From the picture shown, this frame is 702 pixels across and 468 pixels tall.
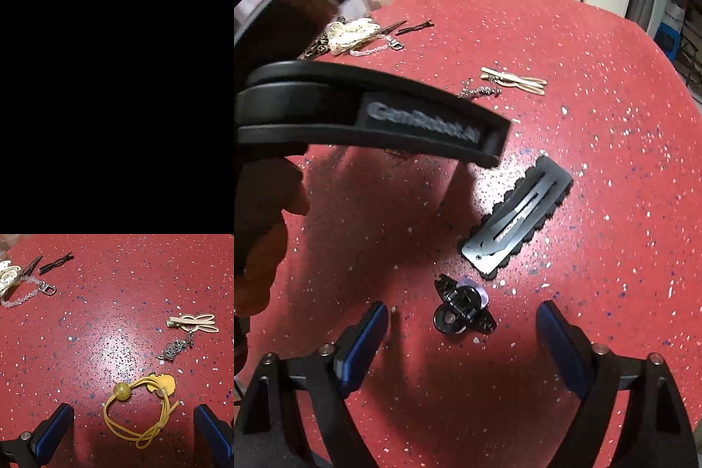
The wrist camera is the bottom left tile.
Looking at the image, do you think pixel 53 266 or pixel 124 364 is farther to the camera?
pixel 53 266

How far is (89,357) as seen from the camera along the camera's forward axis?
0.126m

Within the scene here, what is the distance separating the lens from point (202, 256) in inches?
6.42

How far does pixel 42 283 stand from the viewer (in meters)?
0.161

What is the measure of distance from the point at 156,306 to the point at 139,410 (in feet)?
0.318

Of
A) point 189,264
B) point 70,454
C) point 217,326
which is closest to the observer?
point 70,454

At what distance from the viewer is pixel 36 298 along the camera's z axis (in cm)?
15.8

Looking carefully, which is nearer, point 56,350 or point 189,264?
point 56,350

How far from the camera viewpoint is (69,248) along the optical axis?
0.189 meters

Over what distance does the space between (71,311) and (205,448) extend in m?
0.180

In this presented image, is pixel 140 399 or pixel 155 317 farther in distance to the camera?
pixel 155 317

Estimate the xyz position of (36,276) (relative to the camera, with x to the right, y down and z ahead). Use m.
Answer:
(-0.118, -0.108, 0.174)

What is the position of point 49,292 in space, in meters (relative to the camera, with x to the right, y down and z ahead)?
(-0.083, -0.071, 0.158)

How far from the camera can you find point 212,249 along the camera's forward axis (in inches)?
6.76

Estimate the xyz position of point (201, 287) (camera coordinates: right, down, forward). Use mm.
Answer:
(96, -78, 142)

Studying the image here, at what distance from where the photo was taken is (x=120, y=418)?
0.353 feet

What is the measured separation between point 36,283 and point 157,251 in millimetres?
171

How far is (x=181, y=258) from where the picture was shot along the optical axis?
161 mm

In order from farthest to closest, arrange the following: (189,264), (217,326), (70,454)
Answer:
(189,264)
(217,326)
(70,454)

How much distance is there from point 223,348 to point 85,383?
0.132 meters

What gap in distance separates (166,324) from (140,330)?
25 millimetres

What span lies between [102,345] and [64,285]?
0.095 metres

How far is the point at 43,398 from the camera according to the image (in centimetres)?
11.8
